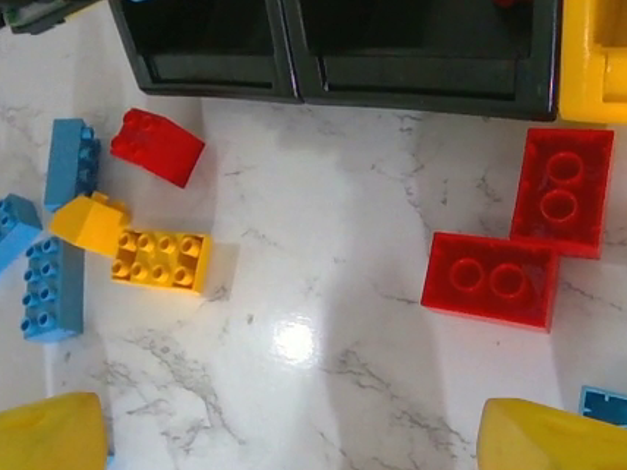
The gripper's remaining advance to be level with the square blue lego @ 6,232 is 28.2 cm.
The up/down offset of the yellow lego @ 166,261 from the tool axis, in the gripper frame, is 9.0 cm down.
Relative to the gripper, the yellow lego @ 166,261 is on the left.
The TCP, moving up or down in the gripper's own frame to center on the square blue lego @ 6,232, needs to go 11.2 cm down.
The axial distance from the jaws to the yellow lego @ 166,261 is 20.6 cm.
